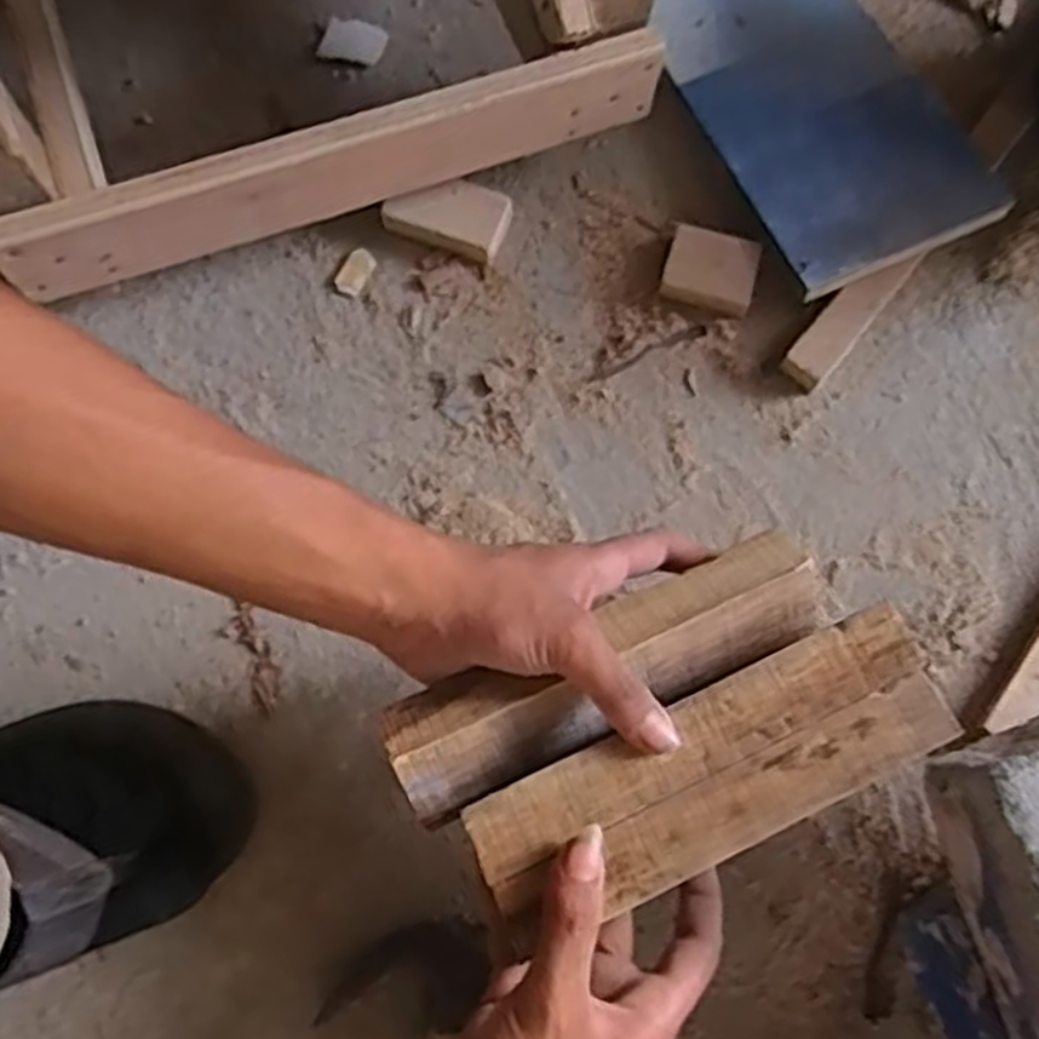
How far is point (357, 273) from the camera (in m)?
0.584
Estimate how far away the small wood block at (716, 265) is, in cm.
57.9
